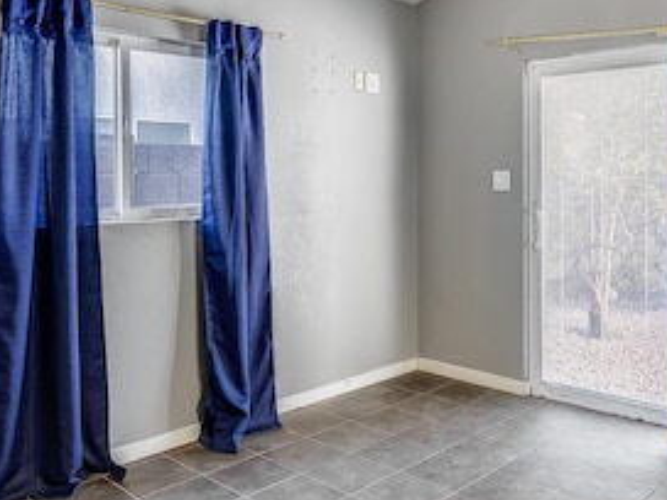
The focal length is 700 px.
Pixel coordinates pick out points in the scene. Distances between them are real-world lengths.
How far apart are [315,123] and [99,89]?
1.29m

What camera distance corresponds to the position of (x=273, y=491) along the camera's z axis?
3134 mm

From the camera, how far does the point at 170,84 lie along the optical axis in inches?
134

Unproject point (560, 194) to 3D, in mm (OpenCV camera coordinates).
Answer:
(1335, -332, 4005)

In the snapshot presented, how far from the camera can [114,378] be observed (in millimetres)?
3380

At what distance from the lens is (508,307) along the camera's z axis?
4273 mm

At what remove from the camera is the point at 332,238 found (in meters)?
4.23

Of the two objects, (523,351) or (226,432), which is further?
(523,351)

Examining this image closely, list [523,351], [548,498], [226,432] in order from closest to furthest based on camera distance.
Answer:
[548,498] → [226,432] → [523,351]

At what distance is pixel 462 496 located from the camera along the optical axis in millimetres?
3021

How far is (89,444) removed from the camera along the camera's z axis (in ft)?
10.7

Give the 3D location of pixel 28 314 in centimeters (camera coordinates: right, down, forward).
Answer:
(-122, 24, 297)

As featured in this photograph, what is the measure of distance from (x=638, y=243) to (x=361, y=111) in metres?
1.79

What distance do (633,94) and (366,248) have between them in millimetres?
1825

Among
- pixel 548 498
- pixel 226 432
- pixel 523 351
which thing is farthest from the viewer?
pixel 523 351

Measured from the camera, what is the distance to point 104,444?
3276 mm

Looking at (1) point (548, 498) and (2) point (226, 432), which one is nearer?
(1) point (548, 498)

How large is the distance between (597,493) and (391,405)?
138 centimetres

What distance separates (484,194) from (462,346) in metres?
1.00

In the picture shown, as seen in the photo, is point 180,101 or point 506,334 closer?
point 180,101

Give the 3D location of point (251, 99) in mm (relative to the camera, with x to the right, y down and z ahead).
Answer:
(-419, -797, 3614)

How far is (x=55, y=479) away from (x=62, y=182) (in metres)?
1.24

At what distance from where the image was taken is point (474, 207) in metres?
4.38
